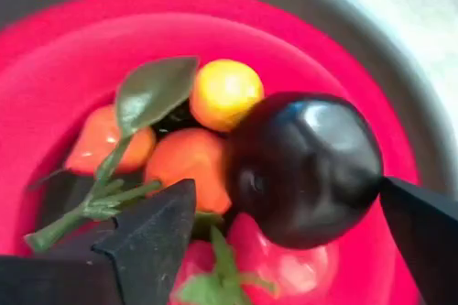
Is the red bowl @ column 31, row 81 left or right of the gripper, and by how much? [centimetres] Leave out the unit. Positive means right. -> -9
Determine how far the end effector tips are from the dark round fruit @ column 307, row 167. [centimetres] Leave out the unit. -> 2
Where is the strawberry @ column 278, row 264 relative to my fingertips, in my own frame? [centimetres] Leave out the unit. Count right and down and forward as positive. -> (-1, +3, +0)
